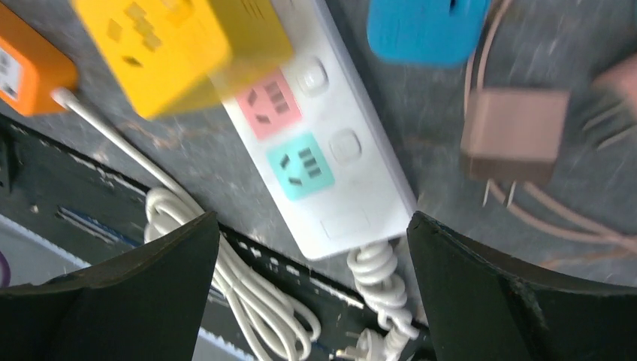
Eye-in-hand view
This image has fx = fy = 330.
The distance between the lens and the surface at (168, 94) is 13.5 cm.
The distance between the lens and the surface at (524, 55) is 16.8 cm.
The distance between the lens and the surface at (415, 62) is 17.0 cm.
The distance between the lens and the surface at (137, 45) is 13.2 cm.
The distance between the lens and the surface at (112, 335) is 7.0 cm.
